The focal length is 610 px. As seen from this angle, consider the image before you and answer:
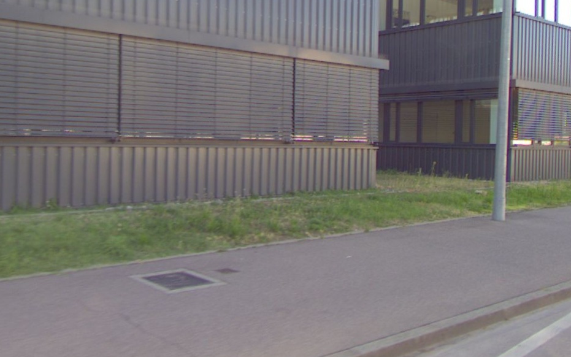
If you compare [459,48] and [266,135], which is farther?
[459,48]

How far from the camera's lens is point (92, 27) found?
8423mm

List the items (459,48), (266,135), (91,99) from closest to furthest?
(91,99)
(266,135)
(459,48)

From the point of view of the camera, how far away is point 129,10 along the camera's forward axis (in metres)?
8.98

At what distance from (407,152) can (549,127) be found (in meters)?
3.96

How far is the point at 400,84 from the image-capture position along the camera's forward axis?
65.6ft

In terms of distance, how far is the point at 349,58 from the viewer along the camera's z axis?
1242cm

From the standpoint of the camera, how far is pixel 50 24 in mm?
8029

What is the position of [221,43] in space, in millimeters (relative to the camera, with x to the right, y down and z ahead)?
(-1081, -2183, 10134)

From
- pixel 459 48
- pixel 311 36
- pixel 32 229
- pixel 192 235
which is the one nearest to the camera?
pixel 32 229

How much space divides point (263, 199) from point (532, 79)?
10.8 m

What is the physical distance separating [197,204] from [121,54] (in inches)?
98.5

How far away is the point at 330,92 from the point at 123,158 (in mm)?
4787

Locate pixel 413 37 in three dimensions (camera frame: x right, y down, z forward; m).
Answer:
(3.94, -4.28, 19.81)

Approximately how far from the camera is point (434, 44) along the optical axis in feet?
63.4

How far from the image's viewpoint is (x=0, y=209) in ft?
25.3

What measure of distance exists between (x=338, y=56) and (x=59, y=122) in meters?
6.01

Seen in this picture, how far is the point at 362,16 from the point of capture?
12946 mm

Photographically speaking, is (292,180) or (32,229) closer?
(32,229)

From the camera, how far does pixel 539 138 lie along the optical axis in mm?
18788

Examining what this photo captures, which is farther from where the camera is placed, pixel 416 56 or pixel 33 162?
pixel 416 56

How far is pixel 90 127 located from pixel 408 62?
13.5m

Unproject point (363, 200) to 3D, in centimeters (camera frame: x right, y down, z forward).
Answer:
(135, 37, 1127)
